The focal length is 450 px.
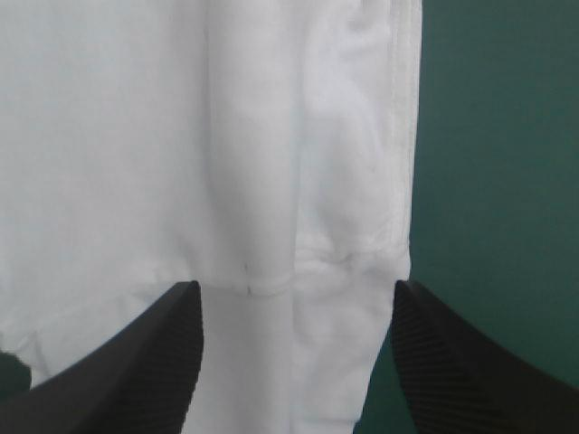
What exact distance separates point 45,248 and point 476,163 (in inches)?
7.35

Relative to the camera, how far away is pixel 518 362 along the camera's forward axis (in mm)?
81

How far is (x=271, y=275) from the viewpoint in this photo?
183 mm

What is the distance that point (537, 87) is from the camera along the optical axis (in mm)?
177

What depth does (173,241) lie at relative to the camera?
193 mm

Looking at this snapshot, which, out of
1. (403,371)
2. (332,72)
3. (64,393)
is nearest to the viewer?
(64,393)

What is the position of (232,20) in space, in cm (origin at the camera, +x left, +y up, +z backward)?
(2.0, 6.2, -15.9)

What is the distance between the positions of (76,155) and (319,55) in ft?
0.356

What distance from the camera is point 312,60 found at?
171 millimetres

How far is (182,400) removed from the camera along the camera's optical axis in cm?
10.6

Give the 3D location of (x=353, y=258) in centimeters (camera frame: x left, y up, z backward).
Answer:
(-2.7, -2.6, -18.7)

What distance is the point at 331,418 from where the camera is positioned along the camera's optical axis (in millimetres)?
203

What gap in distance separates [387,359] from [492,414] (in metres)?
0.141

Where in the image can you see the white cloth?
[225, 162]

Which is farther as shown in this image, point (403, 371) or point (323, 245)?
point (323, 245)

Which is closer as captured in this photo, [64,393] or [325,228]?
[64,393]

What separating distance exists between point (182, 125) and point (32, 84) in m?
0.062

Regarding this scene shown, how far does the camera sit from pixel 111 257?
196 mm
